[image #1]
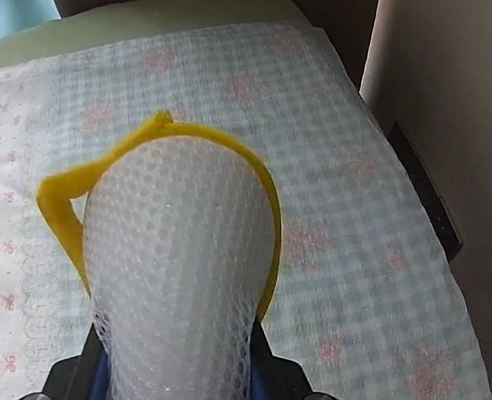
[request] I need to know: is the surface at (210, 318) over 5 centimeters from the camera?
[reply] Yep.
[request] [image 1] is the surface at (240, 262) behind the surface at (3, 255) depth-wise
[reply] Nope.
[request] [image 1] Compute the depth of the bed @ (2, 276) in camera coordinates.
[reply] Approx. 32.9 centimeters.
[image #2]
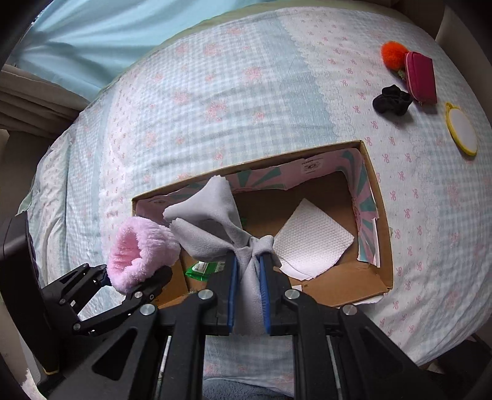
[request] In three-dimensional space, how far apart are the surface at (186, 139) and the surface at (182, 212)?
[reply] Approx. 26.8 centimeters.
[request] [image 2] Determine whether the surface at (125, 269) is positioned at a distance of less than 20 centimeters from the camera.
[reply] Yep.
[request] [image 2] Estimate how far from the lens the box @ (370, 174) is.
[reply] Approx. 15.8 centimeters.
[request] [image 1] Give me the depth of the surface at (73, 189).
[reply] Approx. 11.0 centimeters.
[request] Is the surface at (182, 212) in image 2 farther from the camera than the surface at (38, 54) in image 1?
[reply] Nope.
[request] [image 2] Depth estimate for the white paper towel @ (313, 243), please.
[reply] Approx. 25.4 centimeters.
